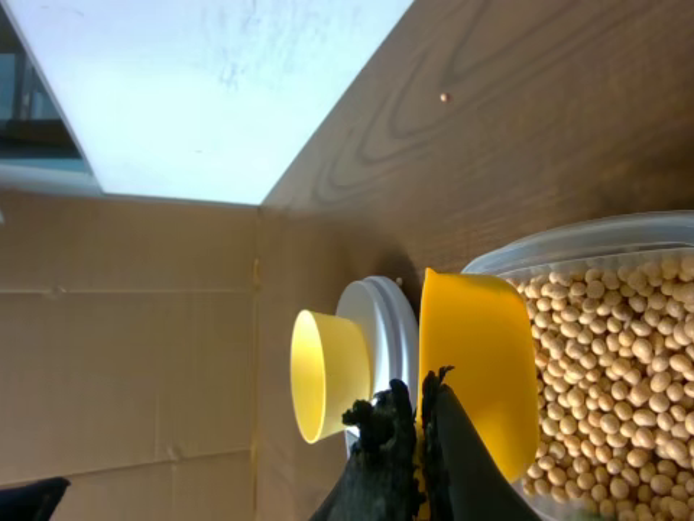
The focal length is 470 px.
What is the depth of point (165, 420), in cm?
106.0
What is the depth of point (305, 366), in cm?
47.4
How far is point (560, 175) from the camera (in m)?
0.27
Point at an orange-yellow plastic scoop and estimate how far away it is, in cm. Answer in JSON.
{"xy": [476, 339], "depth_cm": 12.3}
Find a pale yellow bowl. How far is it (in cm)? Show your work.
Pixel: (328, 363)
Opposite edges: (331, 316), (331, 434)
Span in pixels = 434 - 316 = 118 px
Actual span ~ 10.0 cm
Distance = focal length * actual span / span in pixels = 470 * 10.0 / 118 = 39.8 cm
